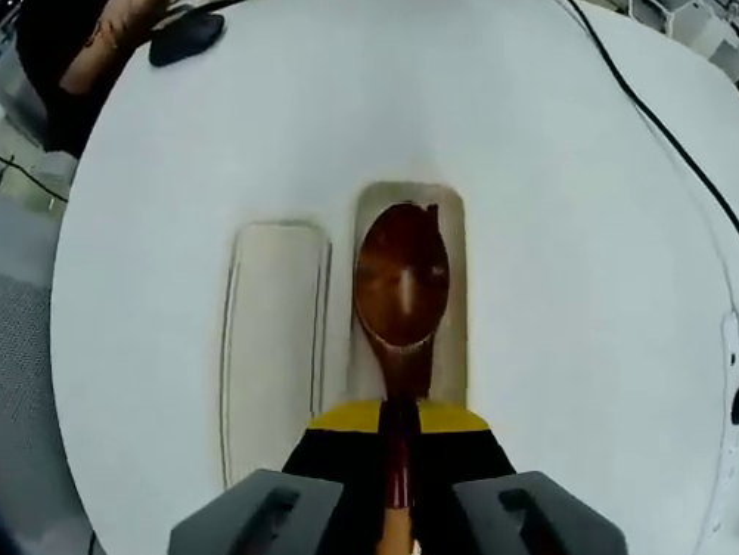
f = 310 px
Prompt: From the camera, how far is the spot at pixel (331, 359)?
Response: 5.7 inches

Prompt: the depth at the spot at pixel (558, 248)?
Response: 5.9 inches

Prompt: what's the real distance the spot at pixel (598, 87) to the spot at pixel (558, 248)
Response: 7.0 inches

Prompt: In terms of distance from the camera, does the spot at pixel (148, 418) exceed the spot at pixel (598, 87)?
Response: no

Prompt: Camera-to-spot at pixel (291, 192) range?
Response: 6.6 inches

Prompt: How far back from the lens is the spot at pixel (565, 192)?
Response: 6.2 inches

Prompt: Can you tell how far the spot at pixel (245, 220) is from the camera?
Response: 6.5 inches

Prompt: Using depth, how far is the spot at pixel (245, 220) from the spot at pixel (565, 192)?
Response: 7.5 inches

